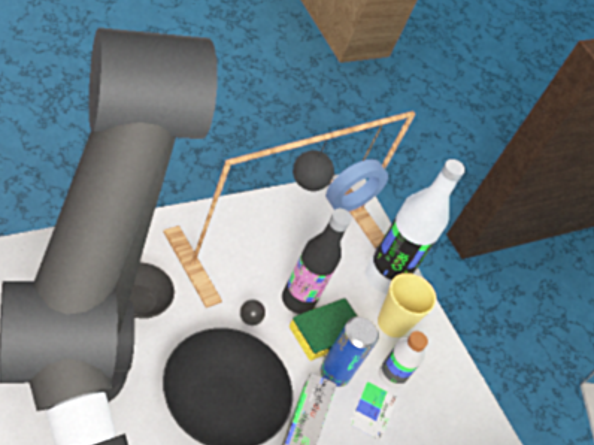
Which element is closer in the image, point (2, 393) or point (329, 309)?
point (2, 393)

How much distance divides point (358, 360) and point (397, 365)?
0.273 feet

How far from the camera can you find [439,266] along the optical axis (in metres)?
2.551

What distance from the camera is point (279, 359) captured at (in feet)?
4.599

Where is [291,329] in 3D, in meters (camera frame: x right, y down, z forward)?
(-0.009, 0.173, 1.493)

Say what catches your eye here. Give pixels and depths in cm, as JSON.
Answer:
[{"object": "ball", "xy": [314, 170], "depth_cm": 143.4}, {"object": "bottle", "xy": [403, 360], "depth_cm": 143.0}, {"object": "card", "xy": [373, 411], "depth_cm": 145.4}]

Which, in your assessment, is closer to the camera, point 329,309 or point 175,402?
point 175,402

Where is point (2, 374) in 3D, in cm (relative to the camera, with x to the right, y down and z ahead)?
(-28.1, 14.5, 87.0)

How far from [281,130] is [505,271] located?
0.757m

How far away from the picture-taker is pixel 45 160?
238.0 cm

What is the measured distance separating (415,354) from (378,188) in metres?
0.315

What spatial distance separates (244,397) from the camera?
1.398 meters

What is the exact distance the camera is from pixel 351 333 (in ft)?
4.480

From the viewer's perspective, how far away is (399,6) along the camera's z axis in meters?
2.849

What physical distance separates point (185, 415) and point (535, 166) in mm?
1279

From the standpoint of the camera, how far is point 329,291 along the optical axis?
157.0cm

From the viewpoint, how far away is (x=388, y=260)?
154.3 cm
